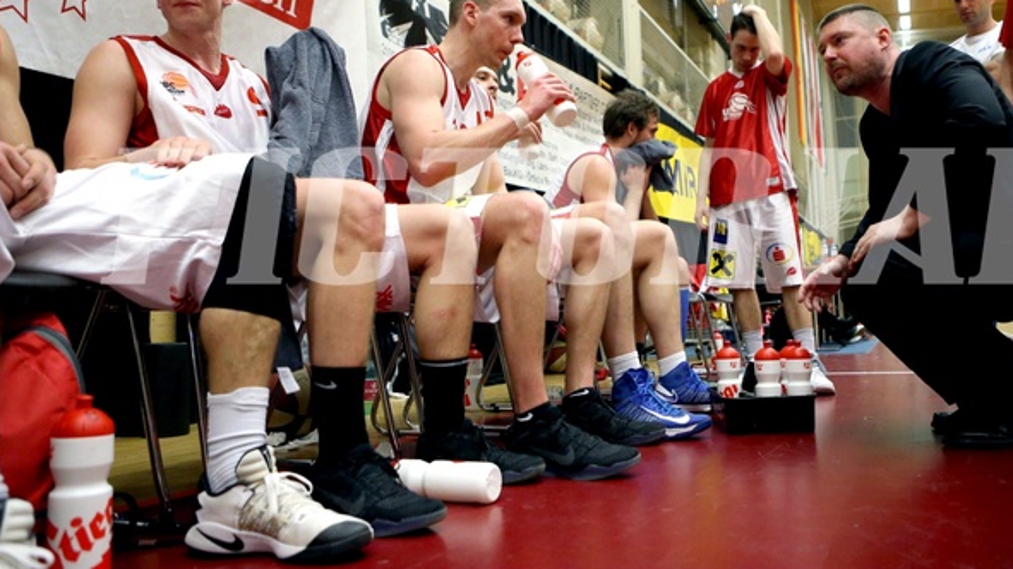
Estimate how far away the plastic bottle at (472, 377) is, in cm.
345.7
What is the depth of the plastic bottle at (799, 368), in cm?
231.8
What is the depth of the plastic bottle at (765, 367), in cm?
228.1
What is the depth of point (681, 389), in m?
2.619
